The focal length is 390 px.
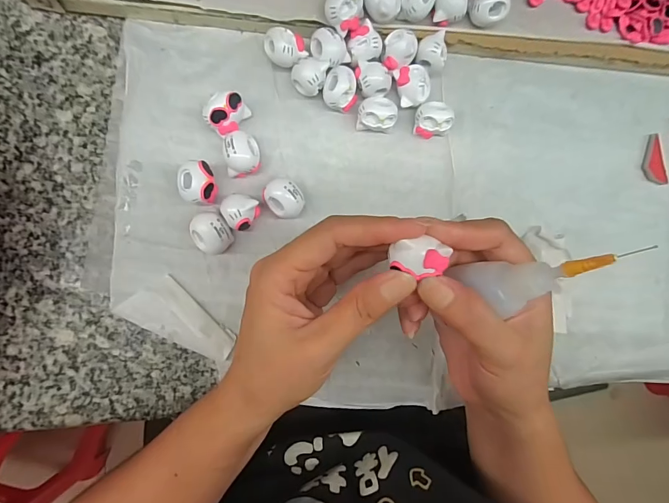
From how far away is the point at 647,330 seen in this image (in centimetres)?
29.6

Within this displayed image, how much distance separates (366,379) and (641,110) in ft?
0.95

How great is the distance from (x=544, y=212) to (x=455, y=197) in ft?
0.23

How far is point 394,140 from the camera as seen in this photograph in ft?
0.87

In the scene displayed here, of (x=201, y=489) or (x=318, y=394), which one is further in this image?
(x=318, y=394)

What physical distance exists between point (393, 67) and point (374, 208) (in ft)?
0.30

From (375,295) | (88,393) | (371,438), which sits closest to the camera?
(375,295)

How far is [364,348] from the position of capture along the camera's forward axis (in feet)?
0.84

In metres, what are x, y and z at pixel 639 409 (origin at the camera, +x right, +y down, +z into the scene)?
(1.541, 0.800, 1.929)

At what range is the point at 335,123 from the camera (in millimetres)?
259

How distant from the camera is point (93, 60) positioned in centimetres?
23.9

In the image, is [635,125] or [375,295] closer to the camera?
[375,295]

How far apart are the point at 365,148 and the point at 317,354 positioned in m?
0.15

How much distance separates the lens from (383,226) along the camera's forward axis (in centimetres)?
16.3

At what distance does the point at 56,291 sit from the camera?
230 millimetres

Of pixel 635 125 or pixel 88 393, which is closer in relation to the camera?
pixel 88 393

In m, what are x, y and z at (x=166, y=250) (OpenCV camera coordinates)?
(-0.103, -0.001, 0.237)

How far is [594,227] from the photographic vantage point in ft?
0.95

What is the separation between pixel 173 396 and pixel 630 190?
358 mm

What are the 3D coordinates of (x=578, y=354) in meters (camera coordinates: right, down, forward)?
(0.181, 0.077, 0.284)

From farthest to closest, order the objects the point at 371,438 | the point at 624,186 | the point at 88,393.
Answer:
1. the point at 624,186
2. the point at 371,438
3. the point at 88,393

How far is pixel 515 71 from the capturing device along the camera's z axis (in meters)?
0.28

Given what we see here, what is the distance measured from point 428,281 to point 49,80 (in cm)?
25.0
